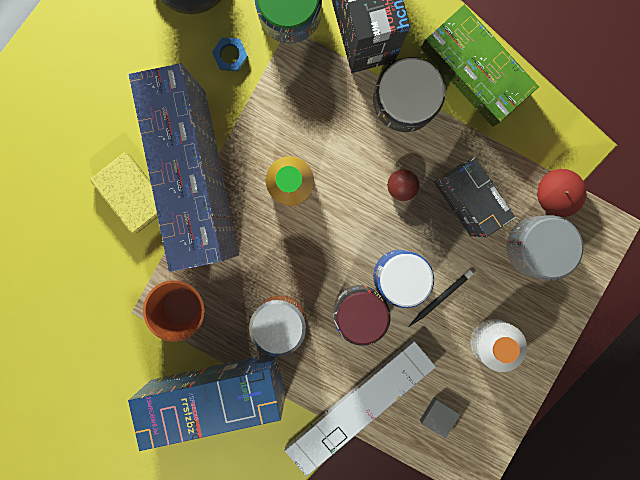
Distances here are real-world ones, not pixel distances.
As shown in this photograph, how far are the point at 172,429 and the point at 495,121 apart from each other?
0.537 meters

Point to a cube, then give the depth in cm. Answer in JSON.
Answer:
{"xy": [439, 417], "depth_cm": 164.9}

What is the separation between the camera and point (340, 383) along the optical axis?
168.3 cm

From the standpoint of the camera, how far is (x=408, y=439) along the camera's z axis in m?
1.684

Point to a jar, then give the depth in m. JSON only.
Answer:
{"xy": [408, 94], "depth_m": 1.560}

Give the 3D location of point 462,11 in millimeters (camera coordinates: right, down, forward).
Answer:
(170, -273, 1605)

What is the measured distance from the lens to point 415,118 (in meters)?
1.560

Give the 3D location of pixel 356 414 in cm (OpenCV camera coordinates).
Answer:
(4.5, 21.4, 164.7)

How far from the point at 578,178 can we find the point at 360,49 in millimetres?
348

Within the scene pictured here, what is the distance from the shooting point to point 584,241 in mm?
1682

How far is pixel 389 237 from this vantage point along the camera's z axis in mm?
1682

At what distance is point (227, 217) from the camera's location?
1.605 meters

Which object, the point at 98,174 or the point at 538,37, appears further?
the point at 538,37

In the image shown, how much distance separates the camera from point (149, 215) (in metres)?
1.646

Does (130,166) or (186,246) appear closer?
(186,246)

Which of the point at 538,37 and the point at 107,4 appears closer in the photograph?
the point at 107,4

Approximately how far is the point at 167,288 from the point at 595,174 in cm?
111.8

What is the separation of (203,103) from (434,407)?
1.525 feet

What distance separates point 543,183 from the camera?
1.641 meters
